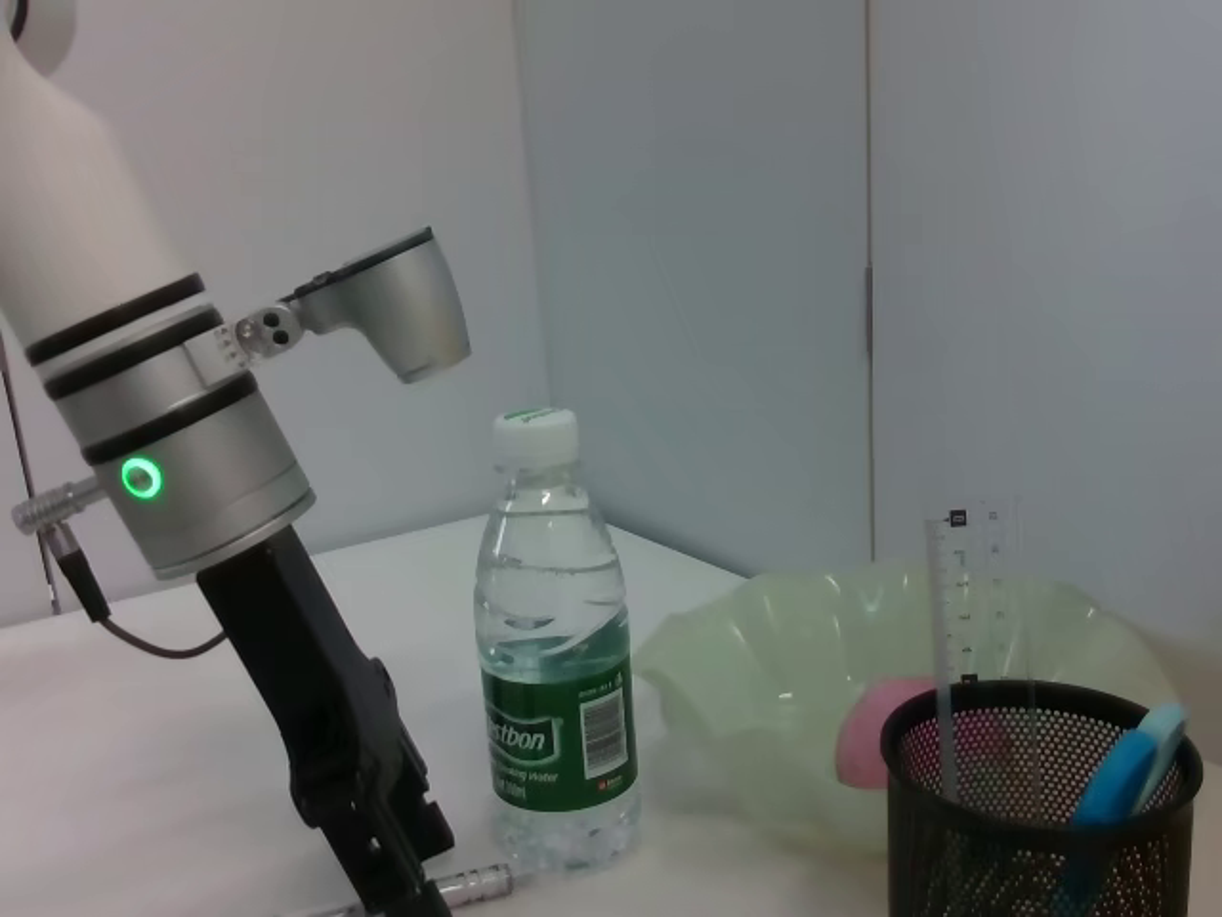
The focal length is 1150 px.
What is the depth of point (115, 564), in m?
0.805
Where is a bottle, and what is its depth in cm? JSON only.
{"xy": [548, 577], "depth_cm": 42.4}
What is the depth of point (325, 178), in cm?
83.6
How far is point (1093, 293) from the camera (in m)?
0.503
